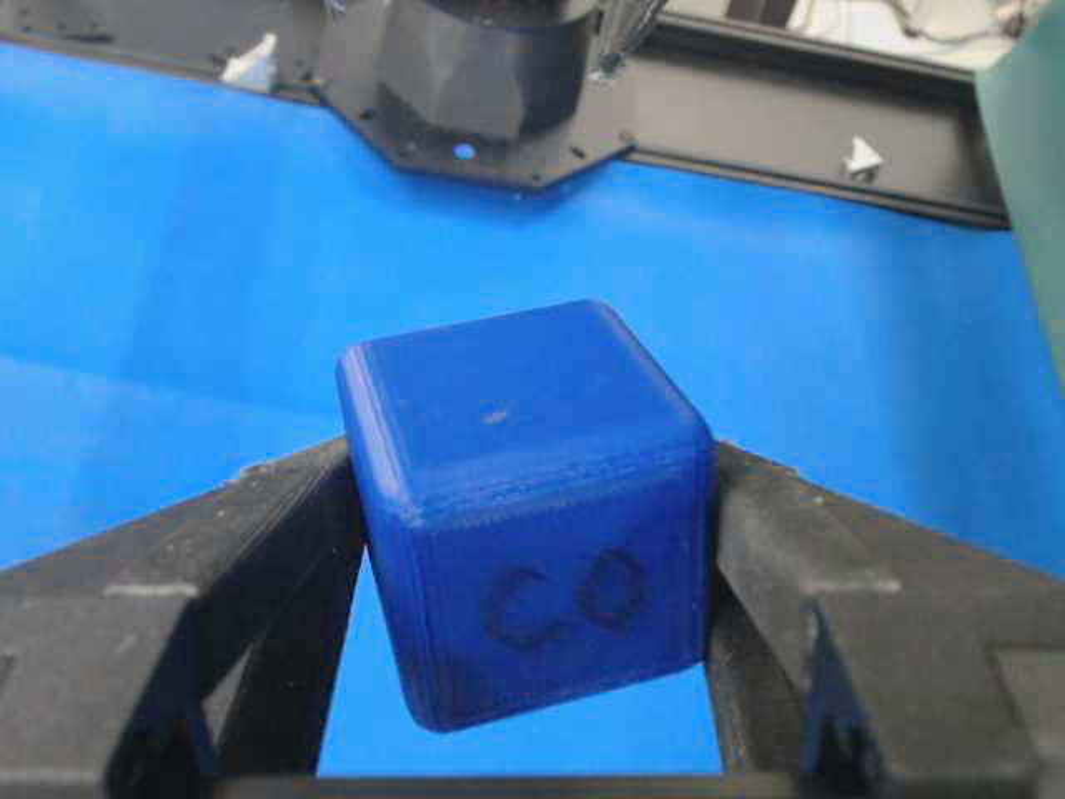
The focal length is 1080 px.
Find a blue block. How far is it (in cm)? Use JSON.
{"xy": [534, 465], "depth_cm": 11.7}
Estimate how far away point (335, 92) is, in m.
0.643
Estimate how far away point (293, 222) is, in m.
0.593
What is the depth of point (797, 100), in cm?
75.2
